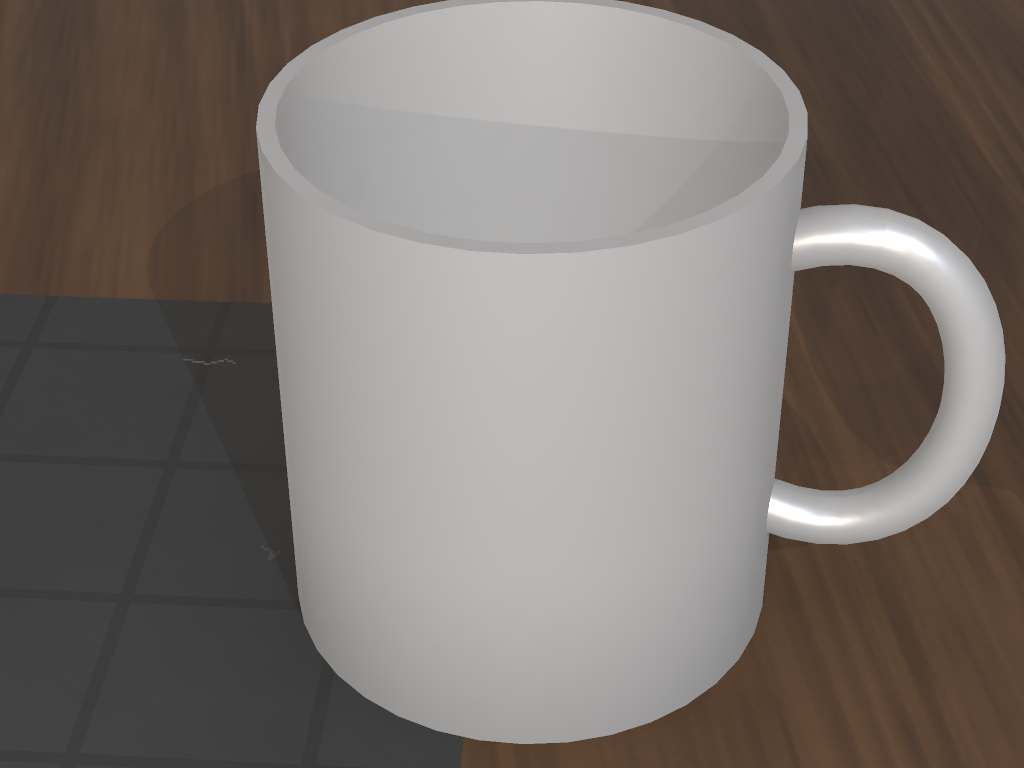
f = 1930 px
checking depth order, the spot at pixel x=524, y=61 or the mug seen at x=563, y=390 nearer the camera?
In the depth comparison of the spot at pixel x=524, y=61 and the mug seen at x=563, y=390, the closer one is the mug seen at x=563, y=390.
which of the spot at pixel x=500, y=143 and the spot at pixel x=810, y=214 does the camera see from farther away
Of the spot at pixel x=500, y=143 and the spot at pixel x=810, y=214, the more distant from the viewpoint is the spot at pixel x=500, y=143.
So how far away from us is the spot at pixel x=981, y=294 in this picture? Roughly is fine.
As far as I can tell, the spot at pixel x=981, y=294 is 313 mm from the camera.
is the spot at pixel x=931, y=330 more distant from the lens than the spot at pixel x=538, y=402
yes
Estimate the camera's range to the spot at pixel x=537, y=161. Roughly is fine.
The distance from the camera to the spot at pixel x=537, y=161 is 367 mm.
